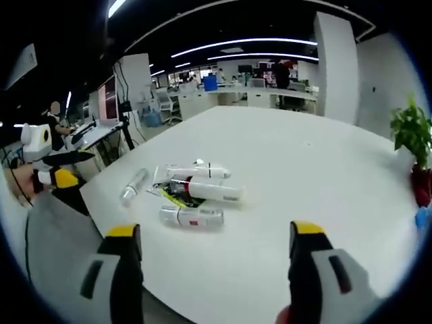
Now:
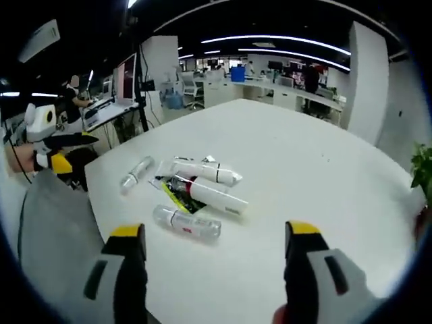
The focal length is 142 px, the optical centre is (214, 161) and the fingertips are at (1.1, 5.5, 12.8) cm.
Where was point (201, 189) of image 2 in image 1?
[198, 186]
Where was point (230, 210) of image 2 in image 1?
[228, 199]
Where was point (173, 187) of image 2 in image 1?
[172, 191]
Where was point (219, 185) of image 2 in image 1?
[213, 180]
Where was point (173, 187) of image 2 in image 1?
[172, 190]
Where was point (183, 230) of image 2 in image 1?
[190, 223]
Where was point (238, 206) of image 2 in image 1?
[235, 192]
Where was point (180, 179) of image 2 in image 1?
[177, 182]
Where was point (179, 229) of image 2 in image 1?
[186, 223]
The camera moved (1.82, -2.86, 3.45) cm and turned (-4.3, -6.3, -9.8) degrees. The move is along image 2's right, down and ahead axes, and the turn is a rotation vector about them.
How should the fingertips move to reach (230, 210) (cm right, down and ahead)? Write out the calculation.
Same point in image 1: (228, 199)
Lens distortion: too large to triangulate
Depth by eye ≈ 24.4 cm
Right of the camera ≈ 2.8 cm
Down from the camera ≈ 9.0 cm
From the fingertips = (right, down, depth) - fingertips = (2.8, 9.0, 24.4) - (1.1, 5.5, 12.8) = (1.7, 3.5, 11.6) cm
Would closing now pinch that exact spot? no
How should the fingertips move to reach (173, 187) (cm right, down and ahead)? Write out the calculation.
Same point in image 1: (172, 191)
Lens distortion: too large to triangulate
Depth by eye ≈ 29.5 cm
Right of the camera ≈ -8.9 cm
Down from the camera ≈ 5.8 cm
From the fingertips = (right, down, depth) - fingertips = (-8.9, 5.8, 29.5) - (1.1, 5.5, 12.8) = (-10.0, 0.3, 16.7) cm
Would closing now pinch that exact spot? no
